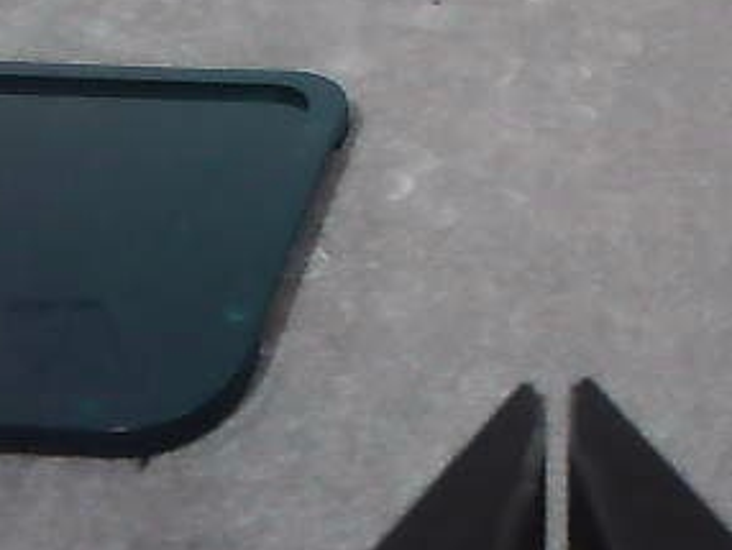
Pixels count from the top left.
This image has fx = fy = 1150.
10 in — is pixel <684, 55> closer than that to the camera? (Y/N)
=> N.
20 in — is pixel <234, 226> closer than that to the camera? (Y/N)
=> Y.
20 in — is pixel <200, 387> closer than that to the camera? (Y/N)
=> Y.
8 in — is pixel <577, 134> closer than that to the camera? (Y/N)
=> N.
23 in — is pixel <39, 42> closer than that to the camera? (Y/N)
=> Y.
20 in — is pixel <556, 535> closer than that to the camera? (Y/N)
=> Y.
